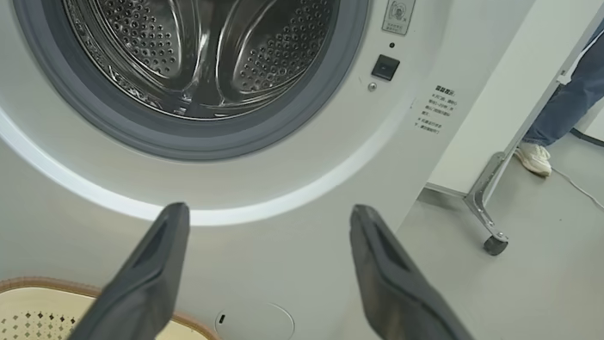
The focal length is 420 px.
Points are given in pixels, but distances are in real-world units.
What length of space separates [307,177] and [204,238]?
0.455 ft

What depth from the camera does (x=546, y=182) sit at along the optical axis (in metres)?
1.93

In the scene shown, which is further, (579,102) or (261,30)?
(579,102)

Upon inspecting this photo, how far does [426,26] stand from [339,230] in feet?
0.77

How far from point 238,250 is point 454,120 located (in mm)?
274

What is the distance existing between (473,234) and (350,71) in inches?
38.28

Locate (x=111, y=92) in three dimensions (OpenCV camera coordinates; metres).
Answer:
(-0.196, -0.079, 0.420)

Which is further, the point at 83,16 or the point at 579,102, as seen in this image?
the point at 579,102

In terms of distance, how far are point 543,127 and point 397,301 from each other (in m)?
2.23

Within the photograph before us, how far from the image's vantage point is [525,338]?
91.7 cm

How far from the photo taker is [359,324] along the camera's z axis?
29.79 inches

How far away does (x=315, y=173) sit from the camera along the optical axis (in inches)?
18.31

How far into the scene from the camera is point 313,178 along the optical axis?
0.47m

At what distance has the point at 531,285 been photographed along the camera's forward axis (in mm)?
1112

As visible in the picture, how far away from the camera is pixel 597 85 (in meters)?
1.88

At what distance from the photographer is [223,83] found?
1.472ft

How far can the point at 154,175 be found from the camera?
0.46 m

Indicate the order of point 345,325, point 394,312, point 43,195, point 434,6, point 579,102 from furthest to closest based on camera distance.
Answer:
1. point 579,102
2. point 345,325
3. point 43,195
4. point 434,6
5. point 394,312

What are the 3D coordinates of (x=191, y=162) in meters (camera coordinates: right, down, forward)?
(-0.121, -0.008, 0.458)

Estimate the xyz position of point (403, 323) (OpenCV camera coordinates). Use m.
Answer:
(0.019, 0.028, 0.081)

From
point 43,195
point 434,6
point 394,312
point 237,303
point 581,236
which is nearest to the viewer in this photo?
point 394,312

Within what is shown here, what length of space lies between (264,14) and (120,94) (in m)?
0.17

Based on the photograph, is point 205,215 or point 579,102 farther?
point 579,102
